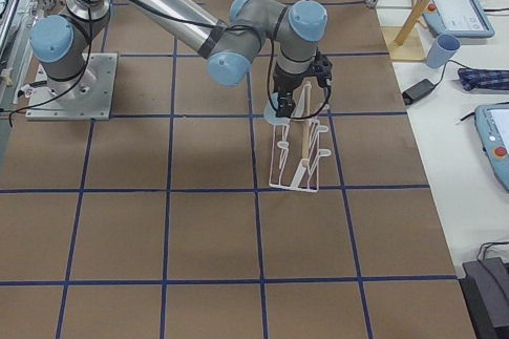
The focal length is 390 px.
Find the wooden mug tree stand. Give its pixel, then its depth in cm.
(407, 41), 139.9 cm
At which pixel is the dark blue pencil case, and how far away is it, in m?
(470, 80), 1.305 m
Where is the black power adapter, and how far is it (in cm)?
(425, 86), 129.8 cm
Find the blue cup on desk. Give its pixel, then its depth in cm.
(445, 45), 130.1 cm
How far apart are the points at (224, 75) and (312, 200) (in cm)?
48.7
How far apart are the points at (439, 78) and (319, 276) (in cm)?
84.4
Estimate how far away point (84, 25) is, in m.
1.086
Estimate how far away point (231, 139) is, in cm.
114.0
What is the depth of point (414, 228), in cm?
100.2
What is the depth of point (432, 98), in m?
1.298
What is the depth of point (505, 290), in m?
0.915
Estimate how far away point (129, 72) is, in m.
1.261
